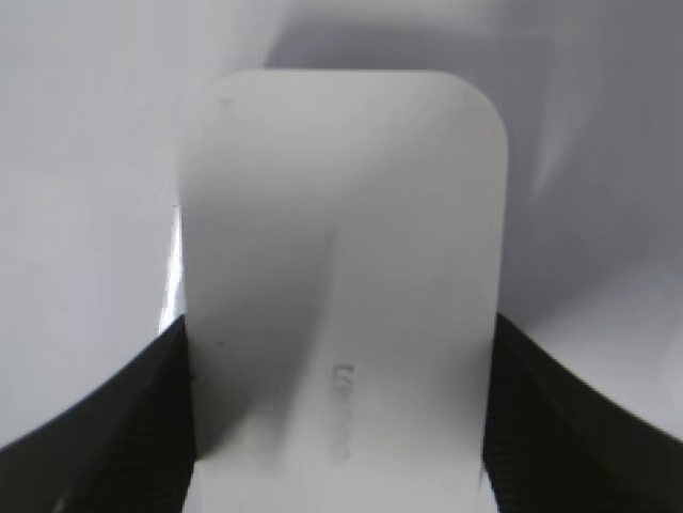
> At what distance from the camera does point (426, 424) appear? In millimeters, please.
about 103 millimeters
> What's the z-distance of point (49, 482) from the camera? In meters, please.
about 0.062 meters
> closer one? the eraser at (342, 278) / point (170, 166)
the eraser at (342, 278)
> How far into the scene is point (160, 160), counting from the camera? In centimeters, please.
about 14.6 centimeters
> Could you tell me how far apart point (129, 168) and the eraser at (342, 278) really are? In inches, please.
about 3.4 inches
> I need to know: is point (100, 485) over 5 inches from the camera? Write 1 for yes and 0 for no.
0
